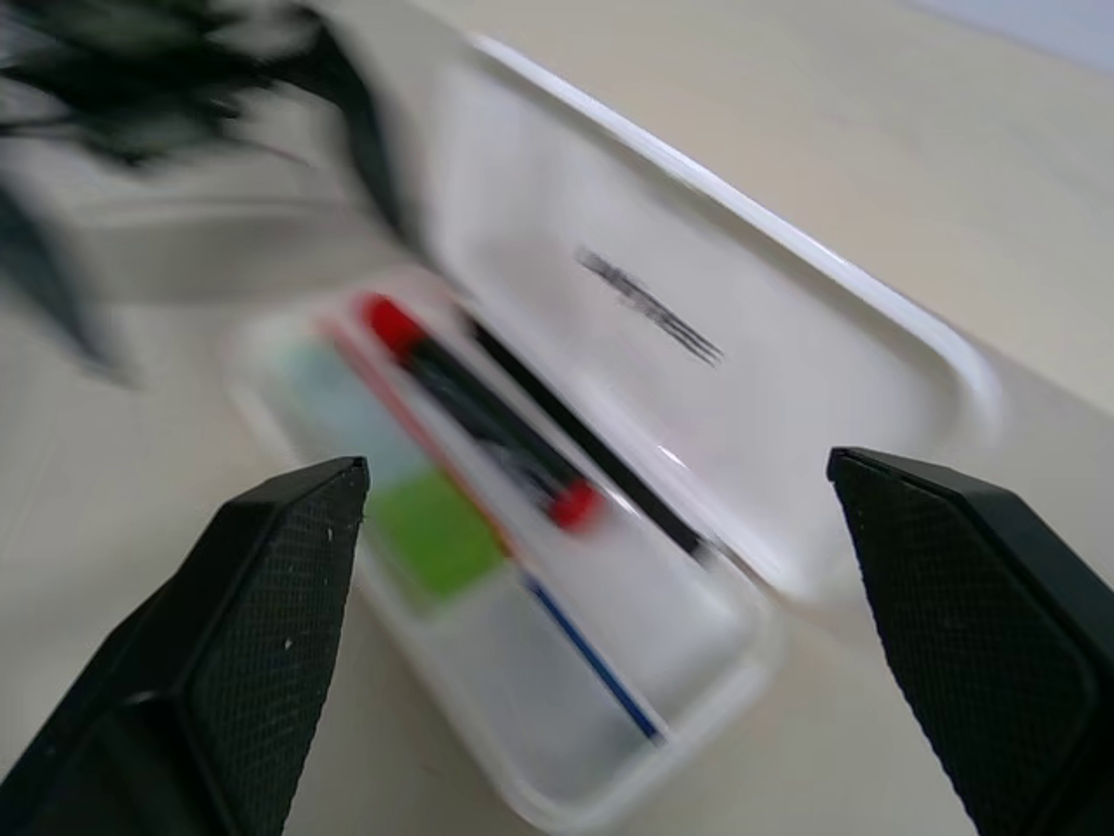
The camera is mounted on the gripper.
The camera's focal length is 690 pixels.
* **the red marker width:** 16mm.
